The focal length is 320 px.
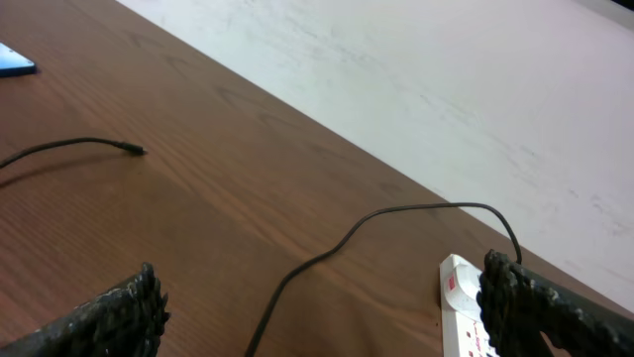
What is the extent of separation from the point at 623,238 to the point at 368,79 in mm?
518

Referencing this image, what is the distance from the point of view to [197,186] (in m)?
0.353

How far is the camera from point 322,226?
15.41 inches

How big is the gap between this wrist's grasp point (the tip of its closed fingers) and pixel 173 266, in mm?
213

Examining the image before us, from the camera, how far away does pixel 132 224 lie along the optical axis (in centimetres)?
28.1

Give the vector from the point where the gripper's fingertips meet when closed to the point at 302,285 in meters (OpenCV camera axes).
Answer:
(-0.011, 0.069, 0.215)

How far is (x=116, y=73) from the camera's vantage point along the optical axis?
1.510 feet

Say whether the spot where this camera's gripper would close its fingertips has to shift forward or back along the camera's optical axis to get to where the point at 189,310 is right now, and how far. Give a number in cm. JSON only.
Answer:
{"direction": "forward", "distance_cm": 14.9}

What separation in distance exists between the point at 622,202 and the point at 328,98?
1.729 ft

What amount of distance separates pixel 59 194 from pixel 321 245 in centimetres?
25.2

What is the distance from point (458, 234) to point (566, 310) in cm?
49.7

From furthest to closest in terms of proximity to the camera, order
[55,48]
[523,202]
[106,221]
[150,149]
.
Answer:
[523,202], [55,48], [150,149], [106,221]

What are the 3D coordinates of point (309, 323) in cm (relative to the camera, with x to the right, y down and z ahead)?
(-0.4, 12.8, 28.1)

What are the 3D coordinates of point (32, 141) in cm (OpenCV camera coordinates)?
(-27.0, -3.4, 30.5)

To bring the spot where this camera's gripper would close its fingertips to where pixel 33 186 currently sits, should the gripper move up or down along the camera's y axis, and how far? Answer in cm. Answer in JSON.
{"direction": "up", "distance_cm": 2.6}

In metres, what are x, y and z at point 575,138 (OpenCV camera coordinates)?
(0.420, -0.062, 0.513)

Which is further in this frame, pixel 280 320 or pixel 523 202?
pixel 523 202

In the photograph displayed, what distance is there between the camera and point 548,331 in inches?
2.76

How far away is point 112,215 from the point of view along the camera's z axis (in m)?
0.280

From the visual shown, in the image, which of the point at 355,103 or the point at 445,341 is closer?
the point at 445,341

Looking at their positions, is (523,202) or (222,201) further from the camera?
(523,202)

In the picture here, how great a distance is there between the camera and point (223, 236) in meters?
0.315

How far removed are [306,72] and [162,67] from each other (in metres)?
0.250

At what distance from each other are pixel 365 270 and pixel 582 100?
1.437 feet

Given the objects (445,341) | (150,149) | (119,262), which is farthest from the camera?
(150,149)

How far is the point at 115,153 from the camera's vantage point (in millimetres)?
339

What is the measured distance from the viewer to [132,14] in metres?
0.662
